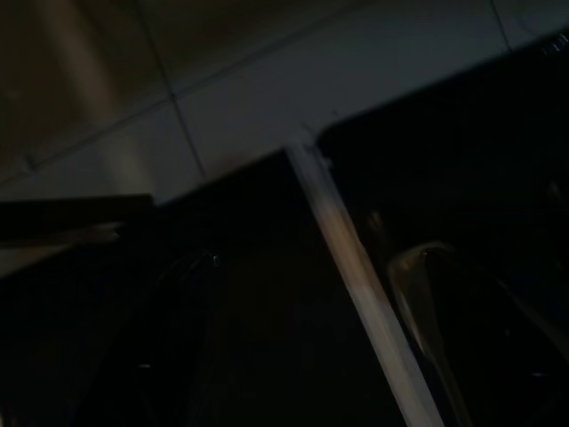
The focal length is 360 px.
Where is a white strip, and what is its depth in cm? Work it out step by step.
Pixel: (405, 380)
Opposite edges: (349, 293), (378, 281)
Span in pixels = √((378 − 349)² + (293 − 281)²) = 31 px
Real span ≈ 6.0 cm
Distance from the camera = focal length × real span / span in pixels = 360 × 6.0 / 31 = 69.7 cm
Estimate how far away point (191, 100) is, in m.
0.742
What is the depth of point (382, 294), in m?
0.690
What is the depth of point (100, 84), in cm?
78.9
